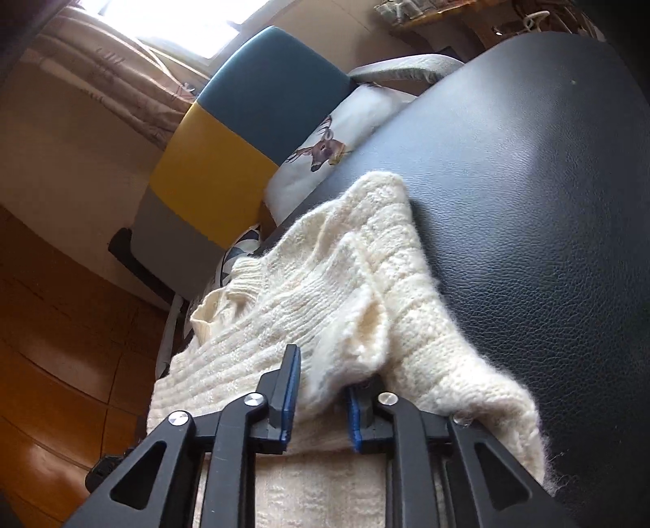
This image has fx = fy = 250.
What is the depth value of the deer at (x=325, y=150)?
548 mm from the camera.
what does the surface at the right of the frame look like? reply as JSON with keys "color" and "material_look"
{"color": "black", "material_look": "leather-like"}
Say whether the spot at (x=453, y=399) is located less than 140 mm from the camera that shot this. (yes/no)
yes
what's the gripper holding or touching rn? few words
cream knit garment
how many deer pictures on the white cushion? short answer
one
